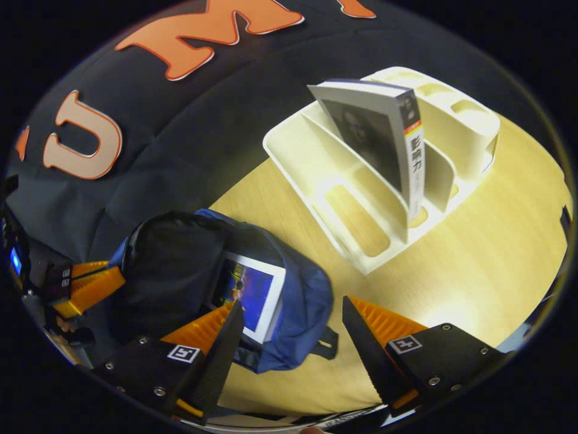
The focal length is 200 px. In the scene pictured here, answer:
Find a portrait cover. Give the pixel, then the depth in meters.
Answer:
(379, 132), 0.180 meters

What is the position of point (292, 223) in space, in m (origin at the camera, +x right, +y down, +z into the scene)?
(0.008, 0.015, 0.412)

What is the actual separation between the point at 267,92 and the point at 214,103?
0.429 feet

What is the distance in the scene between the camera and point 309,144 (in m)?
0.309

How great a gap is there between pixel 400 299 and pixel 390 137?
247 millimetres

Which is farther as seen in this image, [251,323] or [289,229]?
[289,229]

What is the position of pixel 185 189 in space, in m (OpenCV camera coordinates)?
(-0.313, -0.097, 0.526)

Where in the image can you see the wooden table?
(487, 252)

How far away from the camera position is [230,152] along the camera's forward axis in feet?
1.632

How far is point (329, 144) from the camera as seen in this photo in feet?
1.030

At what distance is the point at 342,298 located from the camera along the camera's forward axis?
0.281 m

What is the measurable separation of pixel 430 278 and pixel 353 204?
205 millimetres

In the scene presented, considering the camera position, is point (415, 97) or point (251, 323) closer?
point (415, 97)

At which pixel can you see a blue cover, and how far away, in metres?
(249, 295), 0.298 metres

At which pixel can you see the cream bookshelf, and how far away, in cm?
(330,181), 38.4 cm

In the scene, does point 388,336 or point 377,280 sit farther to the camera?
point 377,280

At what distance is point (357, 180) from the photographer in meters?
0.348

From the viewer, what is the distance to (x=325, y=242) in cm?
35.1

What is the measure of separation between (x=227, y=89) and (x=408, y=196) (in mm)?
432

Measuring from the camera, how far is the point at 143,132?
32.0 centimetres

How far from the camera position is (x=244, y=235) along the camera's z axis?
0.345 metres
